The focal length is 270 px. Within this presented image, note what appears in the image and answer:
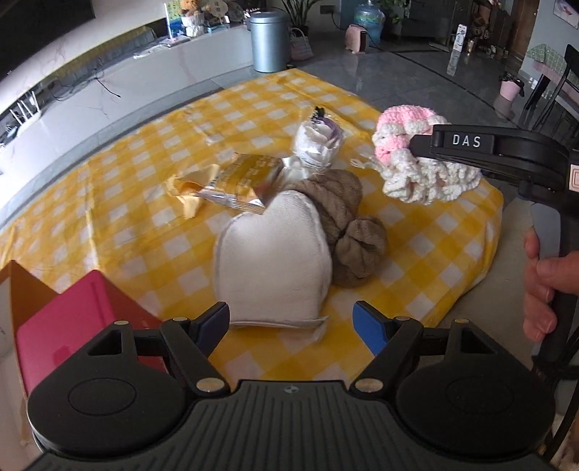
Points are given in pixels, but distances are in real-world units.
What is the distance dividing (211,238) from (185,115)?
0.30 metres

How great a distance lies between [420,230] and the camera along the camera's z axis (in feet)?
1.00

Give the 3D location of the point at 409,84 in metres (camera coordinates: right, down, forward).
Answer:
(0.746, -0.986, 1.377)

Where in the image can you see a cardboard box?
(22, 286)

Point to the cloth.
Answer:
(452, 246)

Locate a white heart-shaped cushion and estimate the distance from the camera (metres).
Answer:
(275,261), 0.258 metres

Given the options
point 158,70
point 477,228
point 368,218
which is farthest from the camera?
point 158,70

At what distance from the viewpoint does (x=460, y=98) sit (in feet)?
4.43

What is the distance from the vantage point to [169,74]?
121.4cm

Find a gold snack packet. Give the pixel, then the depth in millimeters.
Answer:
(242, 185), 285 millimeters

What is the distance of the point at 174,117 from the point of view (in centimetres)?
45.2

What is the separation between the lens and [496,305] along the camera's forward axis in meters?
0.28

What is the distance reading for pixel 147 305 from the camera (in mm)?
257

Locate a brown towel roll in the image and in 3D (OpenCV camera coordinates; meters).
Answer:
(347,217), at (0.055, -0.023, 0.258)

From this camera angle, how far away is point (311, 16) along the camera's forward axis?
1618 mm

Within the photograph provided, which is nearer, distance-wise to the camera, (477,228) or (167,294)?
(167,294)

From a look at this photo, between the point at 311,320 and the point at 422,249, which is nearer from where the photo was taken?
the point at 311,320

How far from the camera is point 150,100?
1.26m

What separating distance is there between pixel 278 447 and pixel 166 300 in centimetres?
25.5

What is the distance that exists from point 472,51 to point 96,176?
420.1cm

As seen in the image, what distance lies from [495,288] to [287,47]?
1.63 meters

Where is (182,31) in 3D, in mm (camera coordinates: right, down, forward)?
(-667, -1291, 1189)

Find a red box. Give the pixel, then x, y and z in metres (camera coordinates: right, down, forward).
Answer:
[80, 319], at (-0.143, 0.052, 0.137)
